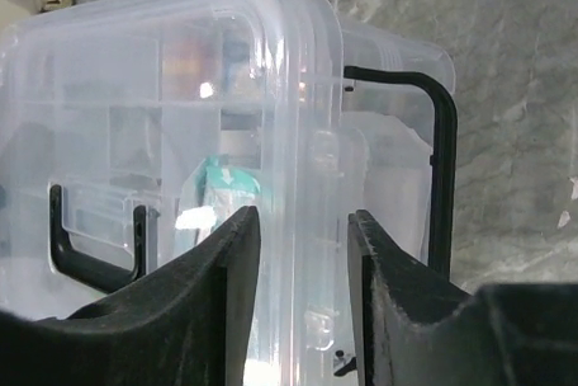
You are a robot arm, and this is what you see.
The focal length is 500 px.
**Question:** Distance the end effector must still advance to come level with the thin black handle at (95, 273)? [cm] Leave out the unit.
**Answer:** 2.6

**Question:** Is the tool tip left of the thin black handle at (95, 273)?
**Answer:** No.

